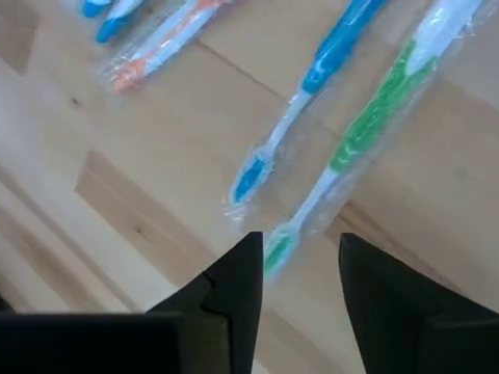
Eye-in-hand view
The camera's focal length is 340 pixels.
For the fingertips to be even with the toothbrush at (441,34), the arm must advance 4.5 cm.
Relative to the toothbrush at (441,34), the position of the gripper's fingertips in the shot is lower.
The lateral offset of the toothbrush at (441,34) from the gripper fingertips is 5.5 cm right.
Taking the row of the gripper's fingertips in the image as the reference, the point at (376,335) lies below it.
